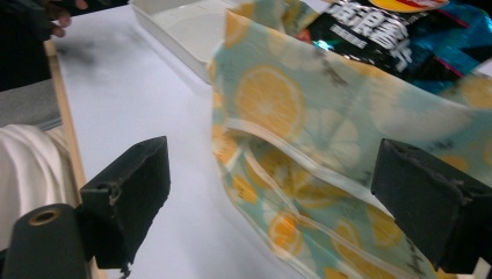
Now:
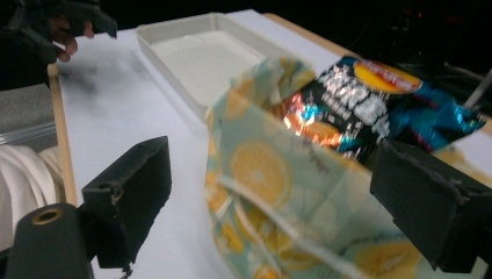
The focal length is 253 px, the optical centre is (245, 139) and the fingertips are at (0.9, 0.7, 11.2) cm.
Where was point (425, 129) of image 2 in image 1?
[453, 53]
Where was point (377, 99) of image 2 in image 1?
[396, 21]
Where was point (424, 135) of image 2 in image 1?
[452, 60]
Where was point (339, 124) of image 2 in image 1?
[355, 54]
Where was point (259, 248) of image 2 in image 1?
[274, 192]
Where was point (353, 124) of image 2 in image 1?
[370, 51]
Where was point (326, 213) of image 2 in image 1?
[346, 134]
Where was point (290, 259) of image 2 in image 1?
[308, 198]
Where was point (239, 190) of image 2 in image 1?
[247, 129]
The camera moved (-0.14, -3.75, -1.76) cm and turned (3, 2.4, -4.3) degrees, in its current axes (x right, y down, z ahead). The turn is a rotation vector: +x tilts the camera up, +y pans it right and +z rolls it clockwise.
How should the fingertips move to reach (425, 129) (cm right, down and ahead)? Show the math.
Match in image 1: (453, 53)
Lens distortion: small
With the camera's turn undone = (453, 53) rotated by (-3, -2.4, 4.3) degrees = (438, 85)
Shift in y = 85 - 129 = -44 px
Pixels from centre = 85 - 139 = -54 px
Depth = (focal length × move down - pixels from centre × move ahead) / shift = (253 × (-3.75) - (-54) × (-1.76)) / (-44) = (-948.75 - 95.04) / (-44) = -1043.79 / (-44) = 23.7 cm
Right of the camera ≈ 17.1 cm
Down from the camera ≈ -1.0 cm
Offset = (right, down, depth) - fingertips = (17.1, -1.0, 23.7) - (0.9, 0.7, 11.2) = (16.2, -1.7, 12.5) cm
Would closing now pinch that exact spot? no
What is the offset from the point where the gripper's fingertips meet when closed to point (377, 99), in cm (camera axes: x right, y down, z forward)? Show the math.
Match in image 1: (396, 21)
Lens distortion: small
With the camera's turn undone = (396, 21) rotated by (-3, -2.4, 4.3) degrees = (386, 50)
Shift in y = 50 - 99 = -49 px
Pixels from centre = 50 - 139 = -89 px
Depth = (focal length × move down - pixels from centre × move ahead) / shift = (253 × (-3.75) - (-89) × (-1.76)) / (-49) = (-948.75 - 156.64) / (-49) = -1105.39 / (-49) = 22.6 cm
Right of the camera = (x - centre x) × depth / focal length = (377 - 245) × 22.6 / 253 = 11.8 cm
Down from the camera = (y - centre y) × depth / focal length = (99 - 139) × 22.6 / 253 = -3.6 cm
Offset = (right, down, depth) - fingertips = (11.8, -3.6, 22.6) - (0.9, 0.7, 11.2) = (10.9, -4.3, 11.4) cm
Would closing now pinch that exact spot? no
